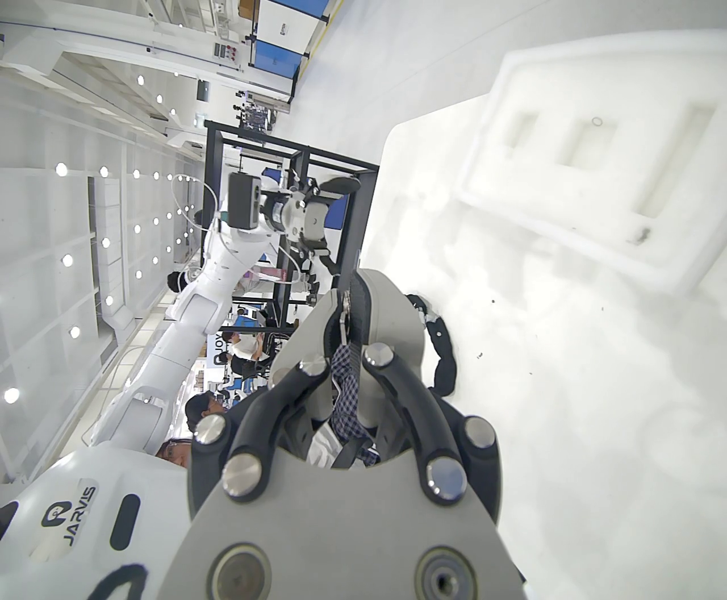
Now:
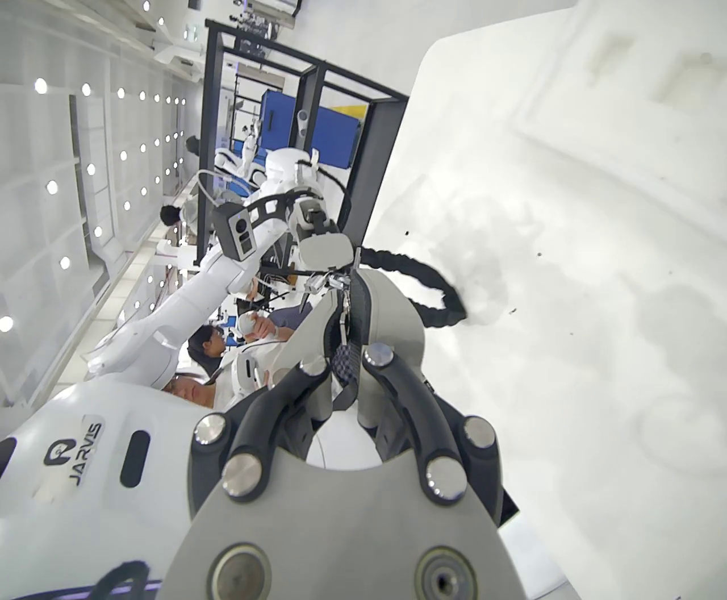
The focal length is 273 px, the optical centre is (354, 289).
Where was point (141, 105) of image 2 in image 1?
[155, 184]
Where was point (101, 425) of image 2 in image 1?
[95, 488]
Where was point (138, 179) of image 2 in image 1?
[150, 249]
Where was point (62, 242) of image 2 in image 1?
[73, 312]
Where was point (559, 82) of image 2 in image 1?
[484, 156]
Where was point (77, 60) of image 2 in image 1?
[95, 147]
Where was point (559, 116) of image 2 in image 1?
[488, 184]
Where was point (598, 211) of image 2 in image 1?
[534, 260]
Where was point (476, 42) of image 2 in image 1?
[424, 126]
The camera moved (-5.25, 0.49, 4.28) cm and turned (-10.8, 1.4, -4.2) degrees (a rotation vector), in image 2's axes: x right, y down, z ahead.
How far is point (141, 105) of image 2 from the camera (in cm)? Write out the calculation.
In image 1: (155, 184)
Lens distortion: too large to triangulate
Depth ≈ 503.0 cm
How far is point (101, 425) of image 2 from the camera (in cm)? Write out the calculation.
In image 1: (95, 488)
Lens distortion: too large to triangulate
Depth ≈ 30.6 cm
